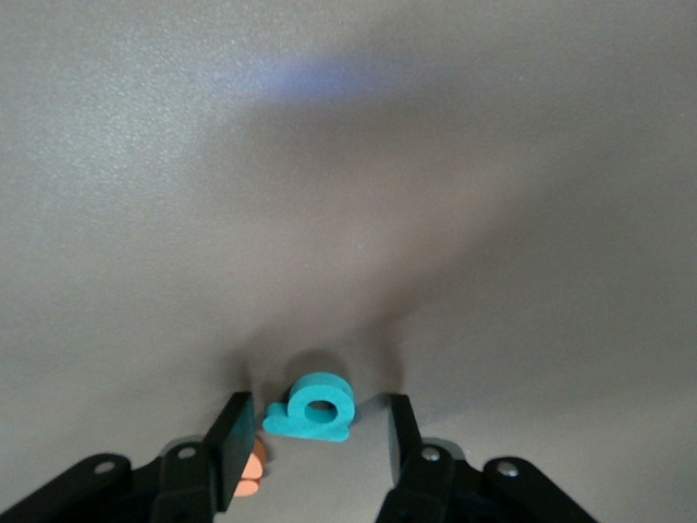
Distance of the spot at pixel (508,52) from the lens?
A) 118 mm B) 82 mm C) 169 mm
A)

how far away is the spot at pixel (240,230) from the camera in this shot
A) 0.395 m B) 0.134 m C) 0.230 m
B)

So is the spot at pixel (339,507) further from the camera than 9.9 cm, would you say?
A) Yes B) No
A)

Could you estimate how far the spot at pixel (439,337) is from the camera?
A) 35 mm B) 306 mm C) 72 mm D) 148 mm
D)

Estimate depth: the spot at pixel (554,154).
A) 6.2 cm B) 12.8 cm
B)

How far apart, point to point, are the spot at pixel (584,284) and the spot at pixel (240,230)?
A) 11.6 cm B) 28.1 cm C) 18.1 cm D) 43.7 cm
A)

